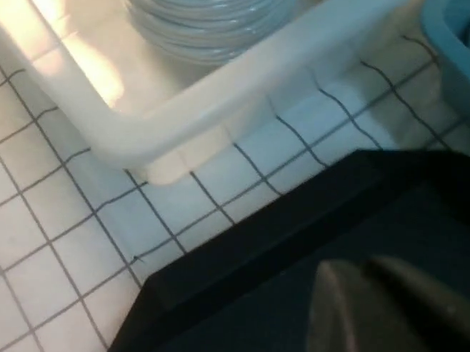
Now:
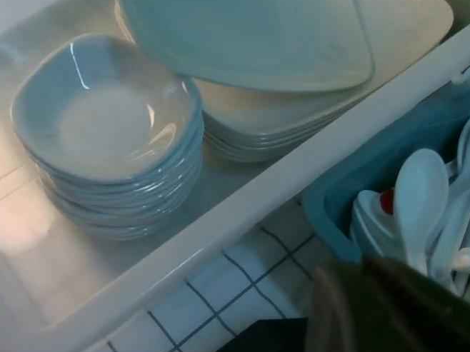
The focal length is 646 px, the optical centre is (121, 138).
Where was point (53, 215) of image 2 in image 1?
[135, 46]
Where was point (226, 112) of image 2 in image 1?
out of view
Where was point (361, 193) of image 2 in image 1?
out of view
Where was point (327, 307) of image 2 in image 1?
on the gripper
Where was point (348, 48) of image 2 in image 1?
out of view
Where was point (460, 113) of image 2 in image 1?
out of view
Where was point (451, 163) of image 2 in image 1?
out of view
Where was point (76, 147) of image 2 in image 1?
out of view
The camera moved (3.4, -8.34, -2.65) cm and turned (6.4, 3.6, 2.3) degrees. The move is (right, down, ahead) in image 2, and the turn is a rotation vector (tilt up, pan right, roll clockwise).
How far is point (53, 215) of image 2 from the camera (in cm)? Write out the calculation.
Match in image 1: (135, 46)
Lens distortion: small
Without the rotation = (135, 46) rotated by (-6.4, -3.6, -2.3) degrees = (92, 119)
Disparity in y = 119 - 215 = -96 px
Pixels from centre = 119 - 138 = -19 px
Depth = (focal length * move down - pixels from centre * move ahead) / disparity = (646 * (-8.34) - (-19) * (-2.65)) / (-96) = (-5387.64 - 50.35) / (-96) = -5437.99 / (-96) = 56.6 cm
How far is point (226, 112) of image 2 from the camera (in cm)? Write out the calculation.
Match in image 1: out of view, so can't triangulate
Depth: about 52.3 cm
